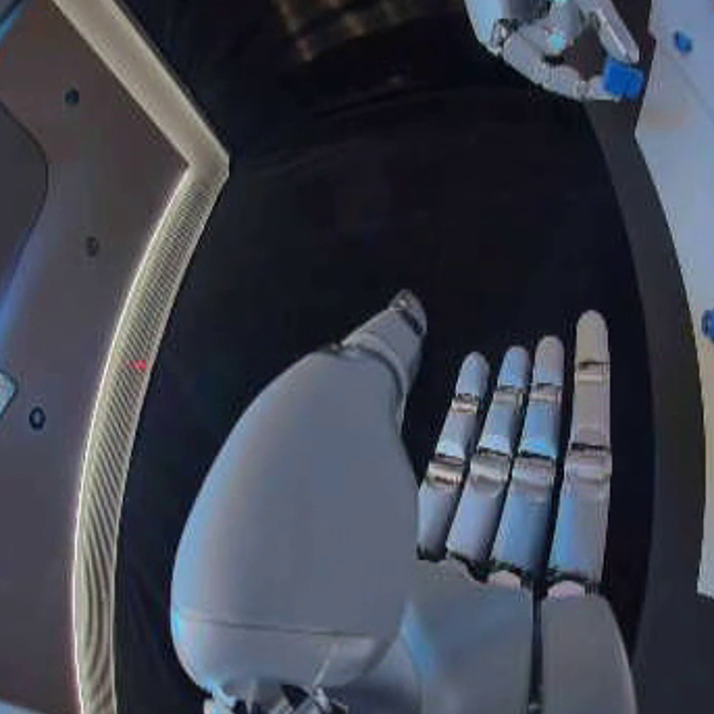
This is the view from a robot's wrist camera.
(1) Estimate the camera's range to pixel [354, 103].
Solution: About 1.222 meters
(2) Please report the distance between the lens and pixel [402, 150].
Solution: About 0.959 meters
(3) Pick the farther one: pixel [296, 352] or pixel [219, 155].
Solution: Pixel [219, 155]
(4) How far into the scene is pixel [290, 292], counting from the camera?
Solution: About 0.926 meters
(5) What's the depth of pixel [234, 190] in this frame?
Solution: About 1.380 meters
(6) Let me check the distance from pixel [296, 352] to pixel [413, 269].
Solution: About 0.382 meters
